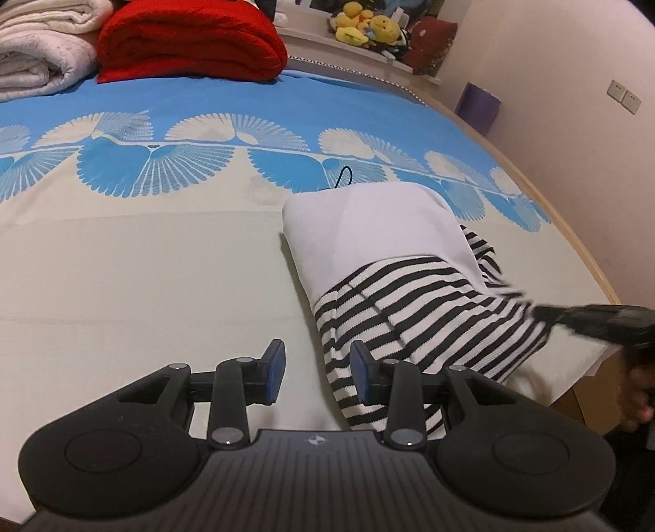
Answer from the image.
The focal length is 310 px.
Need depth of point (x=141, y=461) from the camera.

0.045 metres from the camera.

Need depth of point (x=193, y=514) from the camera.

0.036 metres from the camera.

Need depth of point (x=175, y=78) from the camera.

0.663 metres from the camera.

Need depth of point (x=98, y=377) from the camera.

0.198 metres from the camera.

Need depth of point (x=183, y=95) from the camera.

0.592 metres from the camera.

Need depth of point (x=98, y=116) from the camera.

0.447 metres from the camera.

